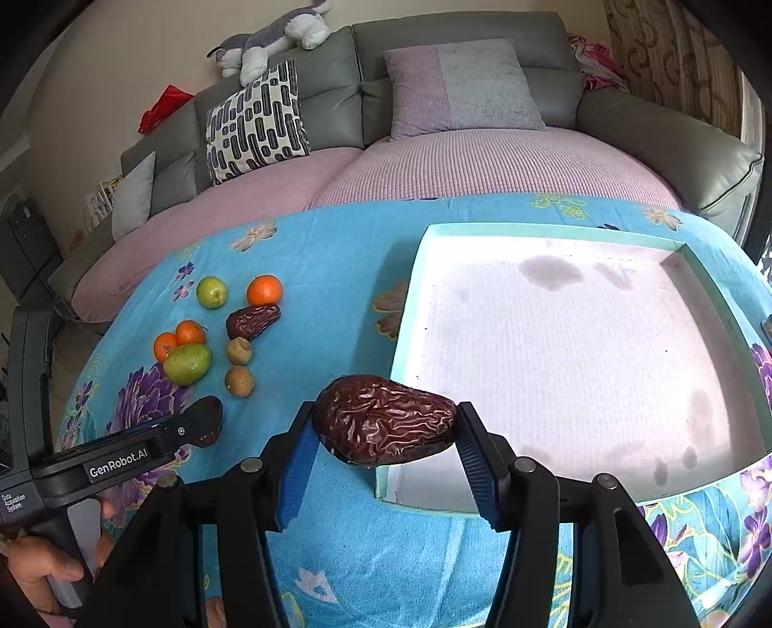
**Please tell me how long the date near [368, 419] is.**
About 5.3 centimeters.

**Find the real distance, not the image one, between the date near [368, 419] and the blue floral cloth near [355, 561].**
About 9.5 centimeters.

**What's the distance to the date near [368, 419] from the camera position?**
About 9.9 centimeters.

